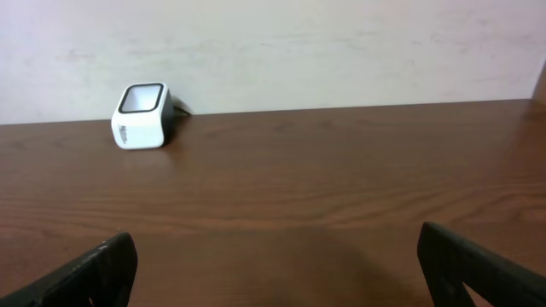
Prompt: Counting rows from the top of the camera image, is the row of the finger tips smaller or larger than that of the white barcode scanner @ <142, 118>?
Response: The row number is larger for the finger tips.

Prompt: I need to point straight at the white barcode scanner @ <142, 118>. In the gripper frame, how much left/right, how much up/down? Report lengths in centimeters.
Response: Go 22.1 centimeters left and 7.1 centimeters down.

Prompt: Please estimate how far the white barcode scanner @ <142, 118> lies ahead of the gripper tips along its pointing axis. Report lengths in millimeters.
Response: Still 381 millimeters.

